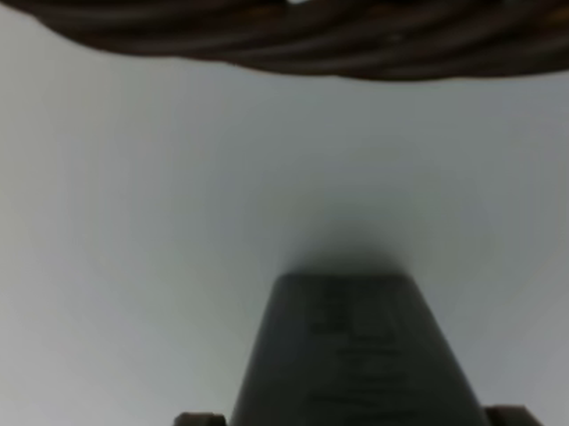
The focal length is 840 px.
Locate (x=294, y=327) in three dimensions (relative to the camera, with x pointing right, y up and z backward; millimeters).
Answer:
(2, -19, -143)

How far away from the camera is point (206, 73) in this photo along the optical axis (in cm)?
17.5

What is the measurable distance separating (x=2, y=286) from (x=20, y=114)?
0.120ft

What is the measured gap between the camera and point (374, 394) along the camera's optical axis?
0.110 m

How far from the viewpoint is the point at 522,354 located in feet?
0.603

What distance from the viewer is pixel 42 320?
0.606ft

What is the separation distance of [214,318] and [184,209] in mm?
25

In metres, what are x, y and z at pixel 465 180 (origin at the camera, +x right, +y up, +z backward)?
(0.038, 0.007, -0.178)

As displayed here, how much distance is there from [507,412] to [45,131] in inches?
4.37

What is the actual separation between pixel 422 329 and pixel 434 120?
52 millimetres

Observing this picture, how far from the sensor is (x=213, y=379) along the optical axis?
186mm

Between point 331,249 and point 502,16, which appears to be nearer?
point 502,16

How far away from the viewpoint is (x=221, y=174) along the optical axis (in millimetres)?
179

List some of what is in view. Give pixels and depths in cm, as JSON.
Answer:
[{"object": "bottle", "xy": [359, 396], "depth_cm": 10.9}]

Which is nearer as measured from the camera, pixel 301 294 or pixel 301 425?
pixel 301 425

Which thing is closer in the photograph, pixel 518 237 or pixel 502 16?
pixel 502 16

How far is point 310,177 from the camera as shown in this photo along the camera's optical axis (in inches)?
7.02

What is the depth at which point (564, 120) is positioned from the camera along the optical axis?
17.5 centimetres
